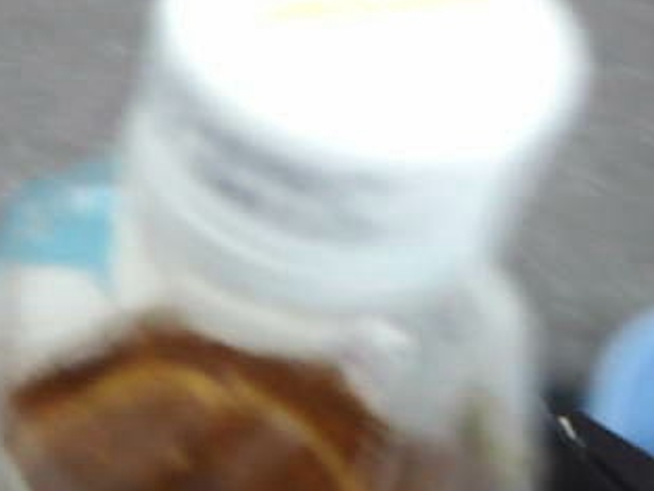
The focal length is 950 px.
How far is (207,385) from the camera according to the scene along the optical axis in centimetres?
9.9

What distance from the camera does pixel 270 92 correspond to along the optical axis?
0.403 feet

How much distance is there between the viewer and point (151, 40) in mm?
395

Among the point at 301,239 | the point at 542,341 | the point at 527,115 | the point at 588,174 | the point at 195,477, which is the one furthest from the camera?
the point at 588,174

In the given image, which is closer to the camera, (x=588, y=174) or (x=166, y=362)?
(x=166, y=362)

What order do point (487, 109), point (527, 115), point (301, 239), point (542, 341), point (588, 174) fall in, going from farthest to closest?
1. point (588, 174)
2. point (542, 341)
3. point (527, 115)
4. point (487, 109)
5. point (301, 239)

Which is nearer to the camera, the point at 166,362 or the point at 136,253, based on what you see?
the point at 166,362

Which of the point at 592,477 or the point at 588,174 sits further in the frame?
the point at 588,174

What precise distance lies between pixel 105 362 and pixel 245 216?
2.9cm

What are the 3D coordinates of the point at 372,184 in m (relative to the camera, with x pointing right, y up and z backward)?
(0.006, 0.008, -0.122)

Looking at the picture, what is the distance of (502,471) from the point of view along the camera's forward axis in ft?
0.552

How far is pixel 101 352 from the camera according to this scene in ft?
0.326

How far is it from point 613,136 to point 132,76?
0.685ft

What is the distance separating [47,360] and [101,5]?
1.114 ft

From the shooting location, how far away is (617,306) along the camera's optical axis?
0.360 metres

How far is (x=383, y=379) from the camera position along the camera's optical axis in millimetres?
121

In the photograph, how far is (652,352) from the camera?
0.644ft

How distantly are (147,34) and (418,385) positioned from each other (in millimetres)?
302

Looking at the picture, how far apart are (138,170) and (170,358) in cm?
3.8

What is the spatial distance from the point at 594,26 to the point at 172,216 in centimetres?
40.3

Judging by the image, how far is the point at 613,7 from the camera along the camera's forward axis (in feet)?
1.622

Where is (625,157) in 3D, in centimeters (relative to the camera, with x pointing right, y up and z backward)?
(12.6, 3.8, -41.8)

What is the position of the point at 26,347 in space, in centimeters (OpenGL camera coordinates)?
(-3.2, -1.1, -10.1)
